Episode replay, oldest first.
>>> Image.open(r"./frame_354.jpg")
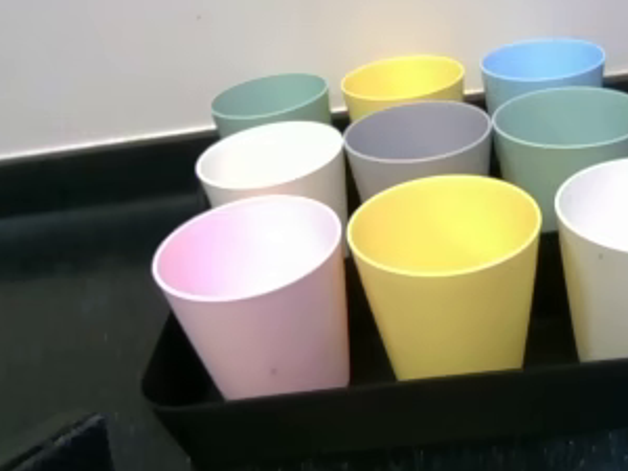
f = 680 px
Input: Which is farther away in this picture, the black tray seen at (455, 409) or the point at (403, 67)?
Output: My answer is the point at (403, 67).
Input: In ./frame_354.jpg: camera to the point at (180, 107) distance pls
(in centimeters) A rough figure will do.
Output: Around 49 cm.
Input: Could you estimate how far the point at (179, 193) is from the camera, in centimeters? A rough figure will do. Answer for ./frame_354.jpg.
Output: About 51 cm from the camera.
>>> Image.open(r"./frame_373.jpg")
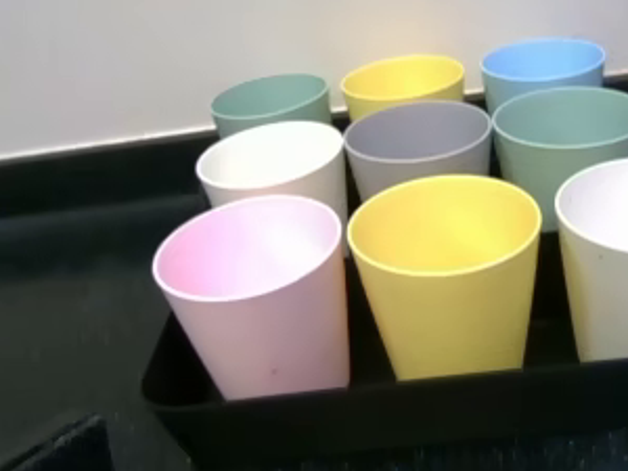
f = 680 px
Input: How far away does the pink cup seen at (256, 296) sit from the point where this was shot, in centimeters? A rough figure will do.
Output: Estimated at 24 cm.
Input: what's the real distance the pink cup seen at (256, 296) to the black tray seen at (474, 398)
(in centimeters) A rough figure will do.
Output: The distance is about 9 cm.
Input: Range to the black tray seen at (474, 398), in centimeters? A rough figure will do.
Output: 26 cm, roughly.
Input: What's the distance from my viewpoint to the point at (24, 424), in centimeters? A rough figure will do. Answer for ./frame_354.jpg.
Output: Estimated at 34 cm.
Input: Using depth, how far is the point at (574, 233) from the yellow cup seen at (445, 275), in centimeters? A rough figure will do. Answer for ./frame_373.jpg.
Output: approx 5 cm
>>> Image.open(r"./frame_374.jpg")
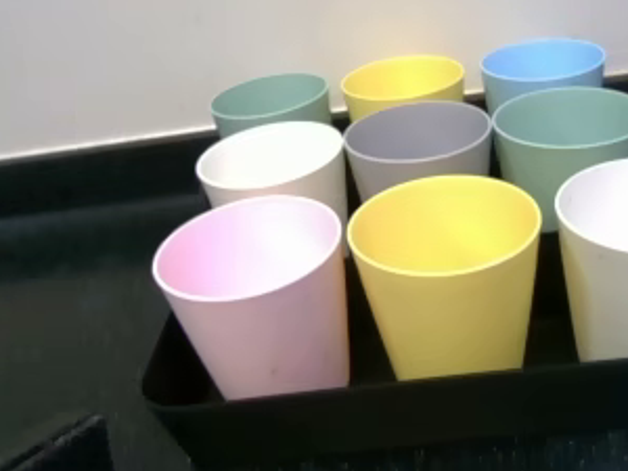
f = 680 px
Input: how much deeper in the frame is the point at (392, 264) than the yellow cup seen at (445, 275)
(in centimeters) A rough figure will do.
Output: Estimated 6 cm.
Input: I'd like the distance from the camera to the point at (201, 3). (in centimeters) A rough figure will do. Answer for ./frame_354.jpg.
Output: It's 46 cm away.
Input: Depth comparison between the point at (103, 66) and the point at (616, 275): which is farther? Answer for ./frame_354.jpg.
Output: The point at (103, 66) is deeper.
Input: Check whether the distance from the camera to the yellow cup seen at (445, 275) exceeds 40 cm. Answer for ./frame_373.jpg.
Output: nope
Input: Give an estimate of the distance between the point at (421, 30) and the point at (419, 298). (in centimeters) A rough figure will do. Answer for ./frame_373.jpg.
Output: approx 27 cm
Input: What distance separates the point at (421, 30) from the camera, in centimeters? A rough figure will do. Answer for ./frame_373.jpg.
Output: About 45 cm.
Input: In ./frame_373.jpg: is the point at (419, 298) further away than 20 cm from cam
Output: yep
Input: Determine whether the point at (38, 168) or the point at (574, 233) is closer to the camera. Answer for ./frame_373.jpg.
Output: The nearer one is the point at (574, 233).
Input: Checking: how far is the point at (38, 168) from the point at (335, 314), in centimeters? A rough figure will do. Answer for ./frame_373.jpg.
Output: It comes to 32 cm.
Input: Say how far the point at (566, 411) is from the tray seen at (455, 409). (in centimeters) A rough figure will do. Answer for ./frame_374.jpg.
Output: Around 4 cm, point to point.
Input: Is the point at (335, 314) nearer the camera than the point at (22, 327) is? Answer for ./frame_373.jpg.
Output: yep
